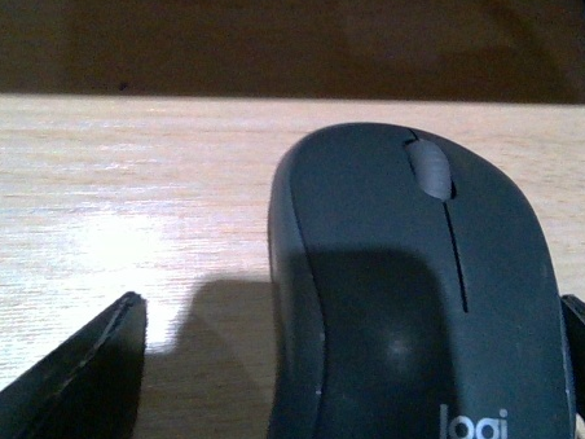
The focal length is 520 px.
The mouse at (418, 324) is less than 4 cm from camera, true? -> No.
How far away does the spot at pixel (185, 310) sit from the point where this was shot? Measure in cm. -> 11.1 cm.
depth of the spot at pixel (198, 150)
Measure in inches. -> 4.9 in.
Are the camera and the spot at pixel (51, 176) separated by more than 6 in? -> No.
